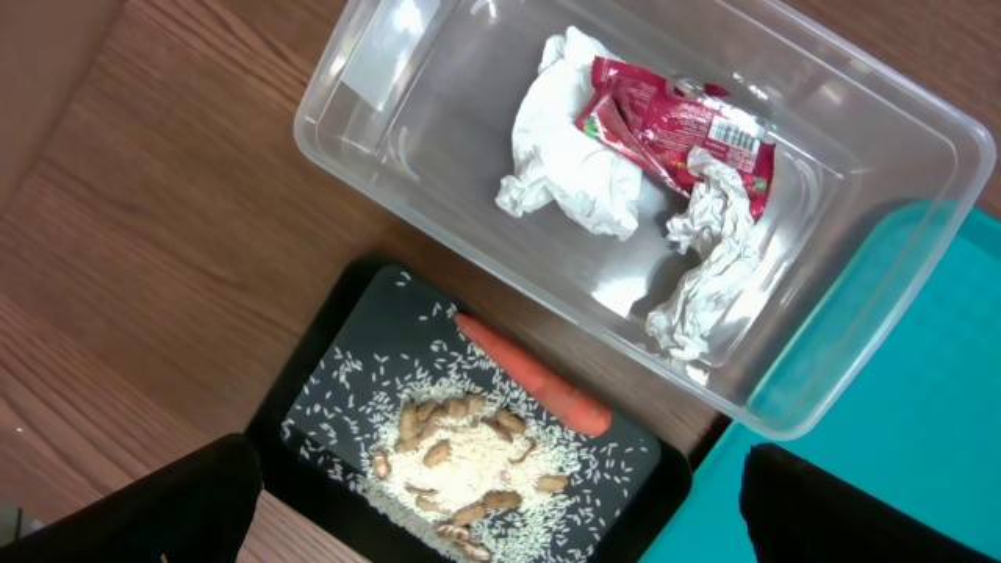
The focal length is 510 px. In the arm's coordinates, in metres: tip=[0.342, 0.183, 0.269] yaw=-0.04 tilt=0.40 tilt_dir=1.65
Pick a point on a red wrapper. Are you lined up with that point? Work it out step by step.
Red wrapper: at (654, 119)
Going straight down, the gripper lands at: (520, 309)
Gap right in the picture ~ 0.081 m
Gap up in the picture ~ 0.122 m
Picture right, in the arm's axes = (cos(yaw), sin(yaw)) = (cos(-0.04), sin(-0.04)) = (0.999, -0.040)
Picture up, in the arm's axes = (-sin(yaw), cos(yaw)) = (0.040, 0.999)
Move = gap right * picture right + gap up * picture up = 0.081 * (0.999, -0.040) + 0.122 * (0.040, 0.999) = (0.086, 0.119) m
Target = tip + move = (0.342, 0.183) + (0.086, 0.119) = (0.428, 0.302) m
Length of the move = sqrt(0.086**2 + 0.119**2) = 0.147 m
Lined up (within 0.02 m)? 0.147 >= 0.02, so no
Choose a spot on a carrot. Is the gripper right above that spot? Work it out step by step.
Carrot: at (582, 413)
Going straight down, the gripper lands at: (520, 309)
Gap right in the picture ~ 0.044 m
Gap up in the picture ~ -0.067 m
Picture right, in the arm's axes = (cos(yaw), sin(yaw)) = (cos(-0.04), sin(-0.04)) = (0.999, -0.040)
Picture up, in the arm's axes = (-sin(yaw), cos(yaw)) = (0.040, 0.999)
Move = gap right * picture right + gap up * picture up = 0.044 * (0.999, -0.040) + (-0.067) * (0.040, 0.999) = (0.041, -0.069) m
Target = tip + move = (0.342, 0.183) + (0.041, -0.069) = (0.383, 0.114) m
Length of the move = sqrt(0.041**2 + (-0.069)**2) = 0.080 m
Lined up (within 0.02 m)? 0.080 >= 0.02, so no
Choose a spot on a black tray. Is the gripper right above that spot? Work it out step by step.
Black tray: at (380, 291)
Going straight down, the gripper lands at: (520, 309)
Gap right in the picture ~ -0.103 m
Gap up in the picture ~ 0.012 m
Picture right, in the arm's axes = (cos(yaw), sin(yaw)) = (cos(-0.04), sin(-0.04)) = (0.999, -0.040)
Picture up, in the arm's axes = (-sin(yaw), cos(yaw)) = (0.040, 0.999)
Move = gap right * picture right + gap up * picture up = -0.103 * (0.999, -0.040) + 0.012 * (0.040, 0.999) = (-0.102, 0.016) m
Target = tip + move = (0.342, 0.183) + (-0.102, 0.016) = (0.240, 0.199) m
Length of the move = sqrt((-0.102)**2 + 0.016**2) = 0.103 m
Lined up (within 0.02 m)? 0.103 >= 0.02, so no
